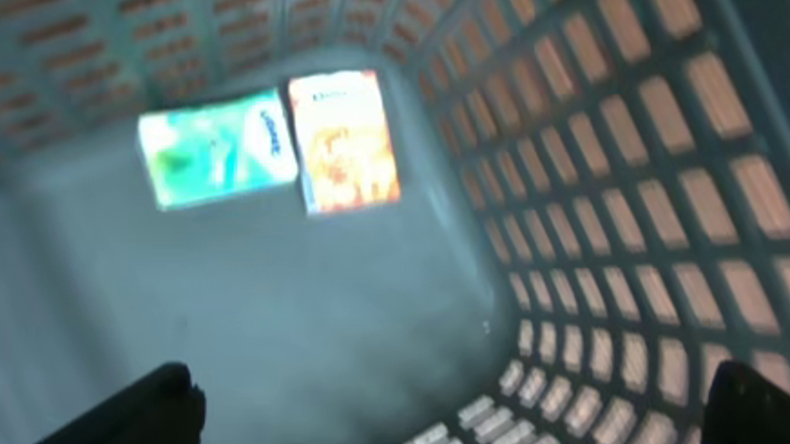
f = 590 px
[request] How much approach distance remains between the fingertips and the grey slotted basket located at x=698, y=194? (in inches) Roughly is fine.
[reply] 5
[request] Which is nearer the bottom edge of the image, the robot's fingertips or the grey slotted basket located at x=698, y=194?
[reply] the robot's fingertips
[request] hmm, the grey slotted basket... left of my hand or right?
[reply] right
